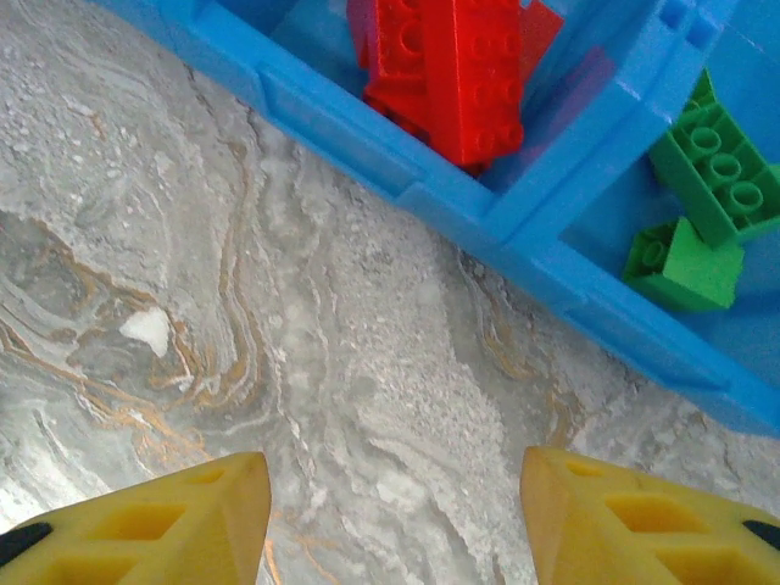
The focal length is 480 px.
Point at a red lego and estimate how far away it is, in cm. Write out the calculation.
Location: (469, 35)
Edge pixels: (427, 83), (521, 80)
Apparent size = sqrt((521 - 427)^2 + (83 - 80)^2) = 94 px
Physical size ≈ 3.6 cm
Depth = focal length * physical size / apparent size = 480 * 3.6 / 94 = 18.4 cm
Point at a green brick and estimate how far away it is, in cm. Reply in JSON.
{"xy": [684, 274], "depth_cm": 22.0}
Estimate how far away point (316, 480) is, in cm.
21.1
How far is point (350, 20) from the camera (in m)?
0.23
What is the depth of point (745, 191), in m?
0.21
